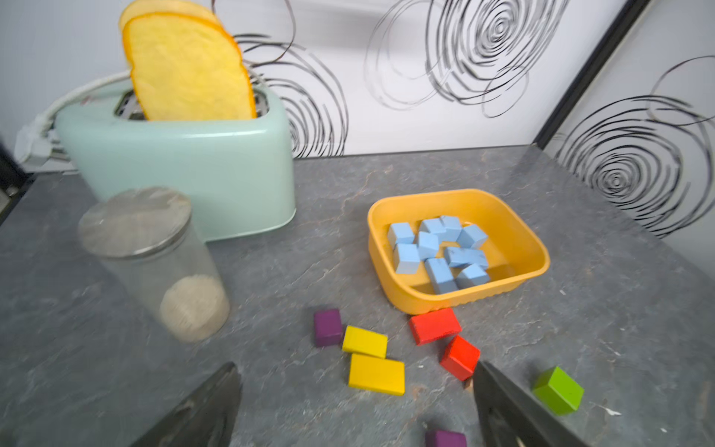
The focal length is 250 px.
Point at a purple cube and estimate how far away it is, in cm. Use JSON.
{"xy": [326, 319], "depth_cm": 28.4}
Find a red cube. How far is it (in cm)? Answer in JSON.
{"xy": [460, 357], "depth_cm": 27.7}
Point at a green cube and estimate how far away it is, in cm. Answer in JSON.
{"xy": [557, 390], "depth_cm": 26.8}
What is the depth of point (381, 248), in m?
0.314
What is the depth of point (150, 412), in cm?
23.4
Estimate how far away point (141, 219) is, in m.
0.185
